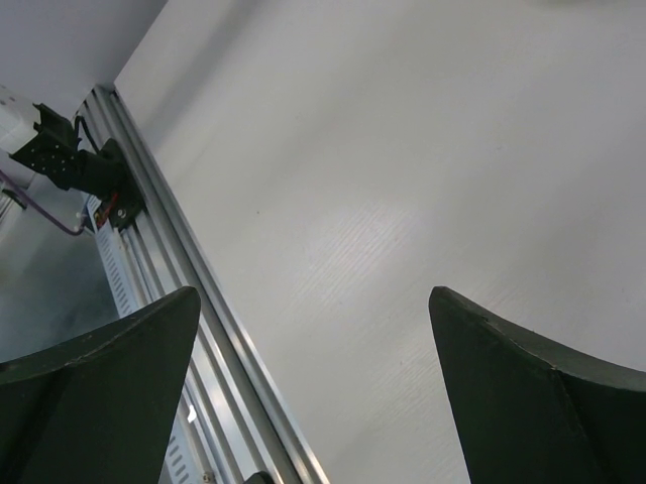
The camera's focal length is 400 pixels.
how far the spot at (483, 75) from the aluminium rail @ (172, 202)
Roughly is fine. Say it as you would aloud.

Forty-two centimetres

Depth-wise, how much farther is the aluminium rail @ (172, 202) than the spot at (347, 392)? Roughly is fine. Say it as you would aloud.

Twenty-two centimetres

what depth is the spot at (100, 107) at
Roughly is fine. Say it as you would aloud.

Seventy-seven centimetres

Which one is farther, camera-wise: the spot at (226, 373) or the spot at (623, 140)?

The spot at (226, 373)

